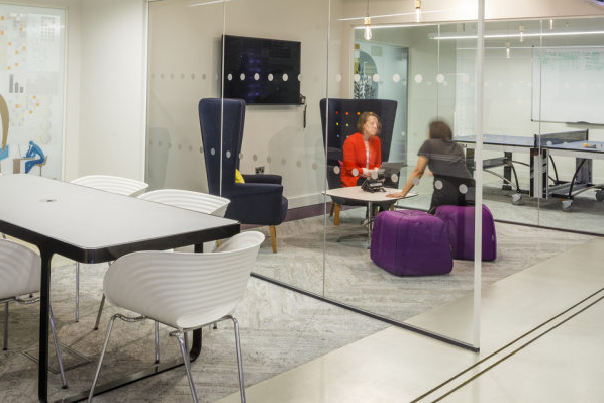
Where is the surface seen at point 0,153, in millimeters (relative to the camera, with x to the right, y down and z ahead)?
(-3393, -536, 7093)

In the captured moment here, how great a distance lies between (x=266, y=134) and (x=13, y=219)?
8.31 feet

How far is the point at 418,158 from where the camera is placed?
4.68 m

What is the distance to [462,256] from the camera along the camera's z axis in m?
5.36

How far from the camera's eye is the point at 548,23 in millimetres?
8099

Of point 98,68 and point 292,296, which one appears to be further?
point 98,68

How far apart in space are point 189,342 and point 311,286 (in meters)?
1.45

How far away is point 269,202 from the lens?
562 centimetres

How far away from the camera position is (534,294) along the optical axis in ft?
18.1

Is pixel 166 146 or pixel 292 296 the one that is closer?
pixel 292 296

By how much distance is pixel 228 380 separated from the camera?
362 centimetres

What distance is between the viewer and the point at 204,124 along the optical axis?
19.9 ft

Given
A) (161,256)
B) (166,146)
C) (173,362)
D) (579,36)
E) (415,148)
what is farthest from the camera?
(579,36)

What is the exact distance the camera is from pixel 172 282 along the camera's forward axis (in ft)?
9.55

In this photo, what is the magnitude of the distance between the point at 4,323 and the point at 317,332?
1.99 metres

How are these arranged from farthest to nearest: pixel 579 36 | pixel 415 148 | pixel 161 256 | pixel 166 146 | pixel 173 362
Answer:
pixel 579 36 > pixel 166 146 > pixel 415 148 > pixel 173 362 > pixel 161 256

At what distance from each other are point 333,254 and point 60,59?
4.43 meters

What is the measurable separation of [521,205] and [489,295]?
139 inches

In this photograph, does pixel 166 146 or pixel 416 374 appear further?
pixel 166 146

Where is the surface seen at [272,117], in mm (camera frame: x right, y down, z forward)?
(-251, -698, 5453)

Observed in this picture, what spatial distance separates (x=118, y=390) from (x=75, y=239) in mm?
905

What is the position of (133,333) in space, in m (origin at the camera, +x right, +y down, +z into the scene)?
(-1.08, 0.84, 4.19)

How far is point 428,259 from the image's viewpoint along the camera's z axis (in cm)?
527
